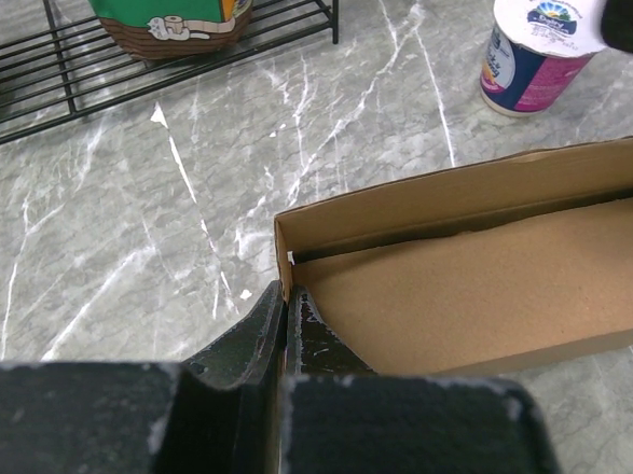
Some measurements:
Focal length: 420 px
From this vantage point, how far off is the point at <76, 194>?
11.3 in
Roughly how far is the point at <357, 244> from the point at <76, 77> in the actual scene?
11.9 in
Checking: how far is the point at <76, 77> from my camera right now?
13.2 in
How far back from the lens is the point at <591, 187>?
6.4 in
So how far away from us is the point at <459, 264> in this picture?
6.6 in
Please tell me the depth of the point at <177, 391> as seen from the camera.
1.4 in
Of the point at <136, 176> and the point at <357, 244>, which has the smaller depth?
The point at <357, 244>
